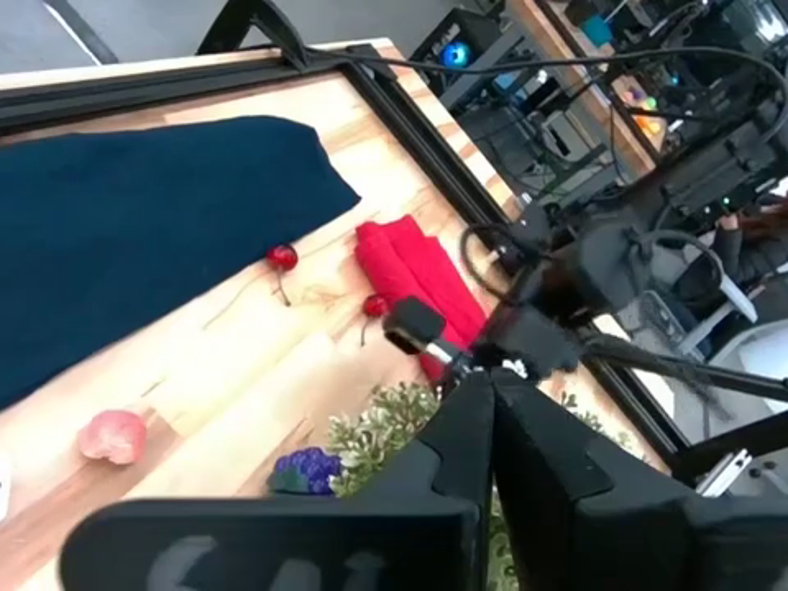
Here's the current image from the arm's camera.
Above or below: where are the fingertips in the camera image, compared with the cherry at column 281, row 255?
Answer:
In the camera image, the fingertips are below the cherry at column 281, row 255.
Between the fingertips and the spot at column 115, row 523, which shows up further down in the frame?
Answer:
In the frame, the spot at column 115, row 523 appears further down.
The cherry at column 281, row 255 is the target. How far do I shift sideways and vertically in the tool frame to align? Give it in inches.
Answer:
It's 5.6 inches left and 2.4 inches down in the gripper's frame.
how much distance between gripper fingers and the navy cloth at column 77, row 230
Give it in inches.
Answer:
That's about 13.4 inches.
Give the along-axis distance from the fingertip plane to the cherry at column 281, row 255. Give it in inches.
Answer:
Roughly 13.1 inches ahead of the tips.
